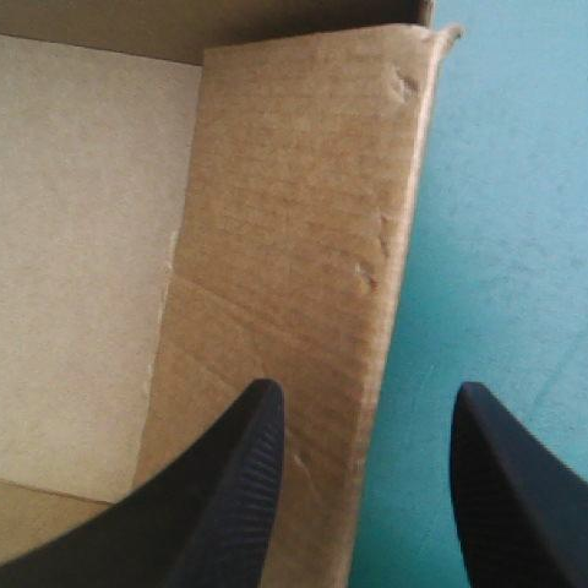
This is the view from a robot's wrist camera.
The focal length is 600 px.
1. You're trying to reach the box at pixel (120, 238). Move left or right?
Left, no doubt.
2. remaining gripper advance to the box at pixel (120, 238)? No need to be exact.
12 centimetres in the pointing direction.
